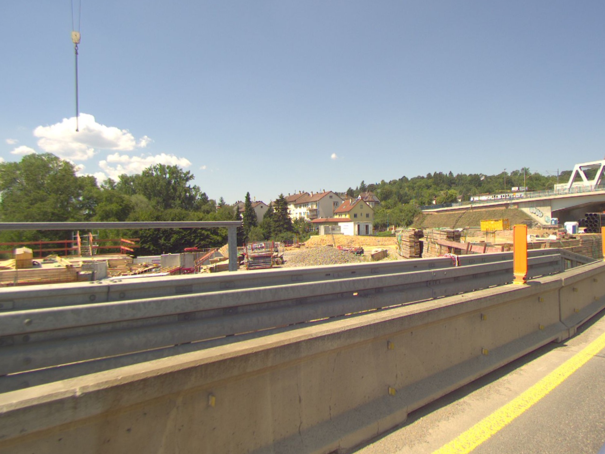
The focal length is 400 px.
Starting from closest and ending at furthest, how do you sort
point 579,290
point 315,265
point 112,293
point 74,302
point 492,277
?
point 492,277 → point 579,290 → point 74,302 → point 112,293 → point 315,265

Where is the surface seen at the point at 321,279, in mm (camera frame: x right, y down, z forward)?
(1187, 3084, 24813)

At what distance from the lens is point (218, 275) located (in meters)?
24.5

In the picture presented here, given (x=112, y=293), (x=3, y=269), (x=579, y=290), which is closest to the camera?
(x=579, y=290)

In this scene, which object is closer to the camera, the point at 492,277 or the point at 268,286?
the point at 492,277

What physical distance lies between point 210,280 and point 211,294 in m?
1.18

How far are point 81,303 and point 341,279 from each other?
549 inches

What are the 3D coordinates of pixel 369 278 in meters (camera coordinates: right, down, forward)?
(3.69, 2.73, 22.26)

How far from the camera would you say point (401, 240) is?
2584 cm

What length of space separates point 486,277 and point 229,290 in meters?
19.7

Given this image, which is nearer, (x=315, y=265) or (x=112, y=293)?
(x=112, y=293)

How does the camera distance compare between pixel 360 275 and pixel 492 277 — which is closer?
pixel 492 277

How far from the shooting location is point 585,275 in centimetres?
632

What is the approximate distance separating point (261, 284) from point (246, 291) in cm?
109

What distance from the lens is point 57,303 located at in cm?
1618

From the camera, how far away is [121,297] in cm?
1776

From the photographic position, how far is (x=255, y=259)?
84.0ft

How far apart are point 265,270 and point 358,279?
19.0ft

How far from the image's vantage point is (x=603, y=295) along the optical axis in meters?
6.84

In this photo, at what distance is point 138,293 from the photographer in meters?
18.2

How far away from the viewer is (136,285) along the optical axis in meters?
18.1

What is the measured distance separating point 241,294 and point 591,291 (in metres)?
19.1

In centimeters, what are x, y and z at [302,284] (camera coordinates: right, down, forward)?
(1, 332, 2453)
